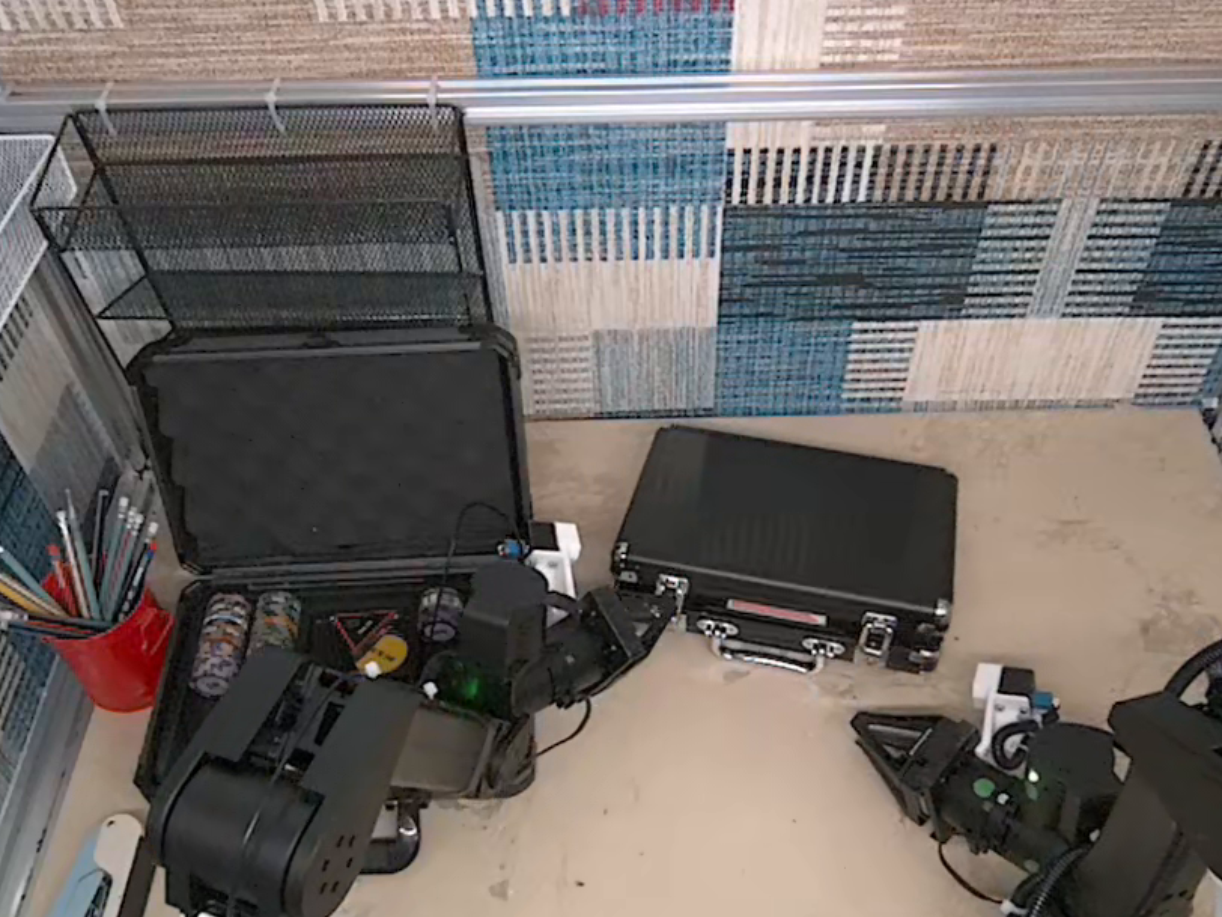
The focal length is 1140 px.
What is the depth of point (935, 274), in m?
1.144
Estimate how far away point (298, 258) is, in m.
1.103
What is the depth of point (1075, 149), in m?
1.035
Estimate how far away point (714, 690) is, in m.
1.029
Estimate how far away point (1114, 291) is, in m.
1.159
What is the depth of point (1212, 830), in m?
0.575
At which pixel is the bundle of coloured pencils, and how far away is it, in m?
(83, 581), 0.977 m
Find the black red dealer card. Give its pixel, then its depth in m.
(358, 630), 1.044 m
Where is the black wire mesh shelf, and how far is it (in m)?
(194, 222), 1.069 m
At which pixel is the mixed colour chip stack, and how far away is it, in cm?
(217, 646), 100.5 cm
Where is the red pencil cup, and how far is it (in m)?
(121, 661), 0.947 m
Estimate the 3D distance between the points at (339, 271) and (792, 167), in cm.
44.7
